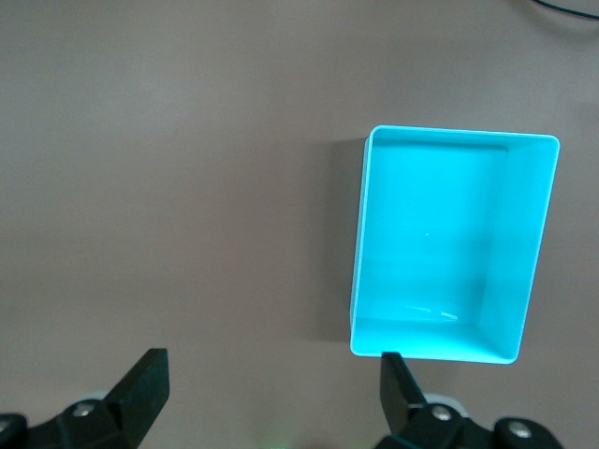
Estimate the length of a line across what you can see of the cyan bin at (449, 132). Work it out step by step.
Actual size: about 24.9 cm
Edges: (357, 237), (539, 253)
Apparent size = sqrt((539 - 357)^2 + (253 - 237)^2) = 183 px
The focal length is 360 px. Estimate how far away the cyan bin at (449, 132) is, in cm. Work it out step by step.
Depth = focal length * actual size / apparent size = 360 * 24.9 / 183 = 49.0 cm
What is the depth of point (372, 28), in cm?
52.2
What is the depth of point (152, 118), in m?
0.553
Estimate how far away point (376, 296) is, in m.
0.609
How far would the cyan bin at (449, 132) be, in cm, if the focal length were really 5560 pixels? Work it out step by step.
Depth = focal length * actual size / apparent size = 5560 * 24.9 / 183 = 756.5 cm
